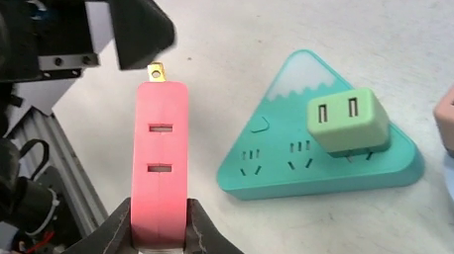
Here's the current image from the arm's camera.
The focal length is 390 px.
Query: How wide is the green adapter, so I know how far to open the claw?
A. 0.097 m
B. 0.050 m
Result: B.
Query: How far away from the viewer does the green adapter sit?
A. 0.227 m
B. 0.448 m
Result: A.
